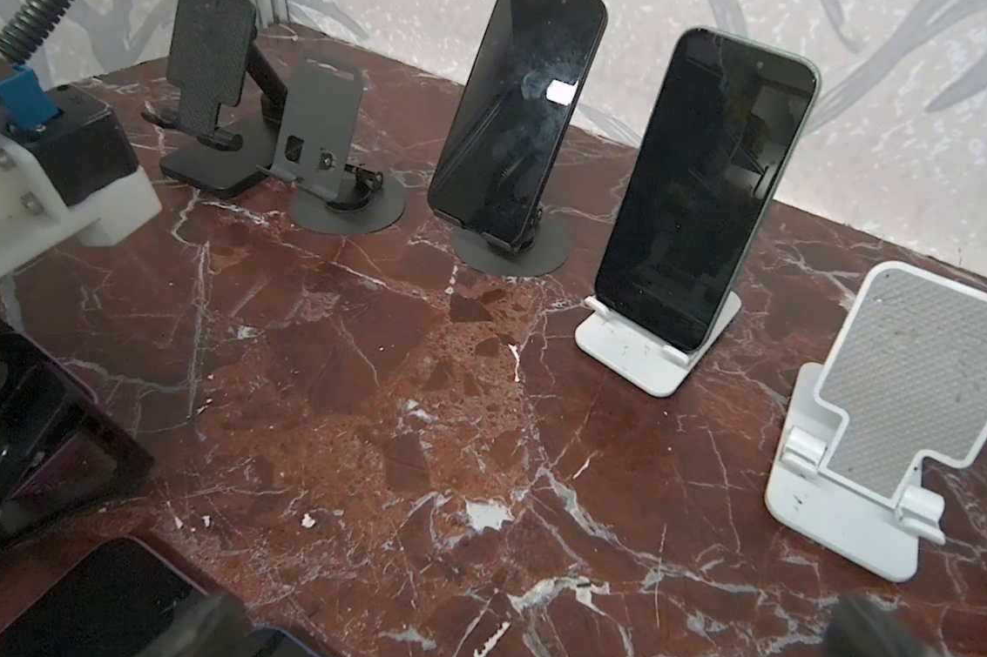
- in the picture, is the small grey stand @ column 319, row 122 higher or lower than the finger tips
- higher
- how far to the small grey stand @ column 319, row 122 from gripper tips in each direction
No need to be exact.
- left: 6 inches, then up: 0 inches, then forward: 13 inches
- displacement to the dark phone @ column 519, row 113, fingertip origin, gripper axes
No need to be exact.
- left: 0 inches, then up: 1 inch, then forward: 12 inches
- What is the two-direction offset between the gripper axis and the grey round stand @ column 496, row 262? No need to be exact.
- left: 1 inch, then down: 3 inches
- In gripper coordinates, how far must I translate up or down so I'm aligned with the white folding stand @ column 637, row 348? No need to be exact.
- down: 4 inches
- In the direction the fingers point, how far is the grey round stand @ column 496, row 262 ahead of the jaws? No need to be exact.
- 12 inches
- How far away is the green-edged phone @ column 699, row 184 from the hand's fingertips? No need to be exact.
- 9 inches
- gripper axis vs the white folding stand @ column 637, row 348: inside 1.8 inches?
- nope
